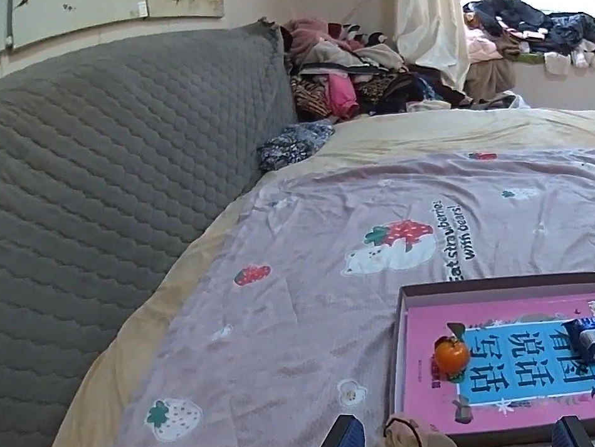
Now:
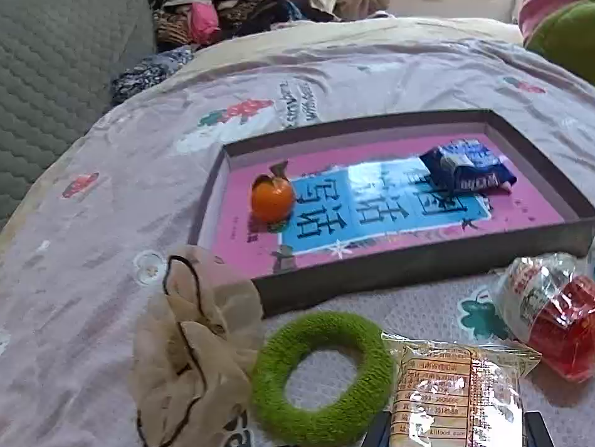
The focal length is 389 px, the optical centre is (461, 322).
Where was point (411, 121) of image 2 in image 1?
[555, 281]
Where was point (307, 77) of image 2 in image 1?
[458, 199]
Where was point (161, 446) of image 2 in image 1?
out of view
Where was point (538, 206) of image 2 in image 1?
out of view
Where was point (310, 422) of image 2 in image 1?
out of view
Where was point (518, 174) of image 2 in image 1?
out of view
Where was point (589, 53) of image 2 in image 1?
out of view
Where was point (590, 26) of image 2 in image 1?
out of view
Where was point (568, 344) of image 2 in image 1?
out of view
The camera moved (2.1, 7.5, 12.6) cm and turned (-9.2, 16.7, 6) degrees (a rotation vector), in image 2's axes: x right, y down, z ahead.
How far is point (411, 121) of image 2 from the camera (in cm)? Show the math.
Match in image 1: (555, 281)
Lens distortion: too large to triangulate
Depth ≈ 37.9 cm
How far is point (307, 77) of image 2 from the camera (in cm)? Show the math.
Match in image 1: (458, 199)
Lens distortion: too large to triangulate
Depth ≈ 52.2 cm
